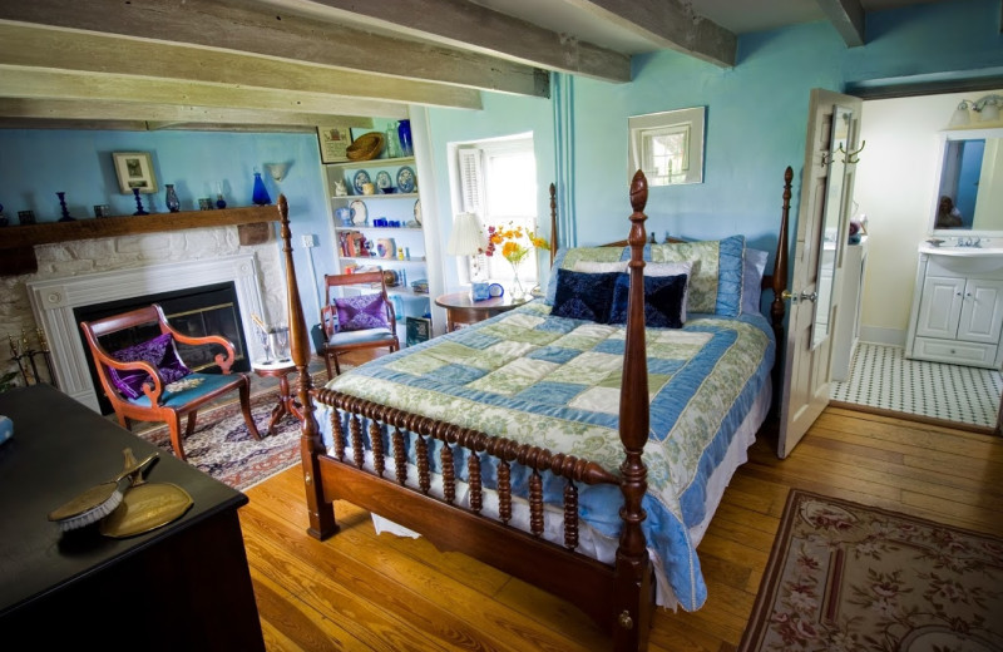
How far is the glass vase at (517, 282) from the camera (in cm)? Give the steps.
Edge pixels: (512, 262), (521, 300)
Physical size ≈ 30.4 cm
Size in the image = sqrt((521 - 512)^2 + (300 - 262)^2) = 39 px
Focal length ≈ 540 px
Distance from the camera = focal length * physical size / size in the image = 540 * 30.4 / 39 = 420.9 cm
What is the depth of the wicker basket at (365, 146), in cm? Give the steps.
Edge pixels: (346, 148), (384, 148)
Physical size ≈ 33.6 cm
Size in the image = 384 - 346 = 38 px
Distance from the camera = focal length * physical size / size in the image = 540 * 33.6 / 38 = 477.5 cm
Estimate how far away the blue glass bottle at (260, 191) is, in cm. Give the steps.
Edge pixels: (259, 173), (259, 205)
Physical size ≈ 29.0 cm
Size in the image = 205 - 173 = 32 px
Distance from the camera = focal length * physical size / size in the image = 540 * 29.0 / 32 = 489.4 cm
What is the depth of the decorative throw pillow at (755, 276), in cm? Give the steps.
Edge pixels: (756, 249), (746, 314)
Physical size ≈ 38.5 cm
Size in the image = sqrt((756 - 746)^2 + (314 - 249)^2) = 66 px
Distance from the camera = focal length * physical size / size in the image = 540 * 38.5 / 66 = 315.0 cm
